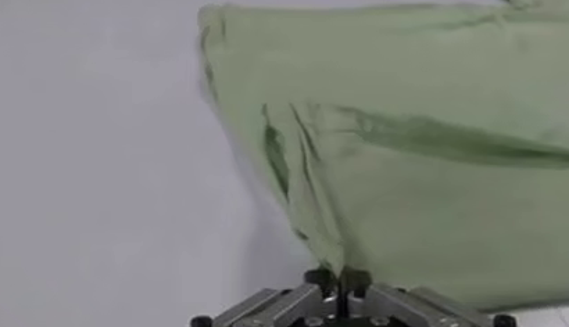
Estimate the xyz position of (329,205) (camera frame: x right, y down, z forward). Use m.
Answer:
(0.026, 0.024, 0.262)

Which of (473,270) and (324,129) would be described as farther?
(324,129)

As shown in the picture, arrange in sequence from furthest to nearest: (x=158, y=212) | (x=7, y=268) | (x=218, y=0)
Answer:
(x=218, y=0), (x=158, y=212), (x=7, y=268)

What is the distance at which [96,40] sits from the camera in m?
0.36

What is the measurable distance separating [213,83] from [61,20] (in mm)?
144

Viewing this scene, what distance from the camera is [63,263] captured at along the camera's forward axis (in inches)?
8.93

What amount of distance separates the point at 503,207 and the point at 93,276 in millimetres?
233

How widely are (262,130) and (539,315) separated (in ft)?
0.65

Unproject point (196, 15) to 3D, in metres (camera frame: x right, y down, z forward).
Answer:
(-0.075, -0.127, 0.400)

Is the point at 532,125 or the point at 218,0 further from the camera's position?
the point at 218,0

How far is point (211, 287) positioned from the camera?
229 millimetres

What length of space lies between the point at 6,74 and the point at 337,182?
23.9 cm

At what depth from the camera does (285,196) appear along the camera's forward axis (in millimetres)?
269

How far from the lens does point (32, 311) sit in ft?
0.69

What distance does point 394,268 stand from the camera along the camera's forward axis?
25.2cm

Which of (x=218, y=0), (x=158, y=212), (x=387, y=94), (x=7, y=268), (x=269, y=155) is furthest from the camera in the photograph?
(x=218, y=0)

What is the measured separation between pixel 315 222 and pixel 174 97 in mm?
138

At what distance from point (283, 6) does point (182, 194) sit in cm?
23.4

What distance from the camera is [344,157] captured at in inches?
11.46

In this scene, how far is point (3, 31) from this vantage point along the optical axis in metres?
0.36

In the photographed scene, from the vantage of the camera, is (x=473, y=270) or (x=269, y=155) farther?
(x=269, y=155)

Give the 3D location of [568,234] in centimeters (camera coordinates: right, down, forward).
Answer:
(17.3, 4.3, 26.7)

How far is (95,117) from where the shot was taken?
30.0cm
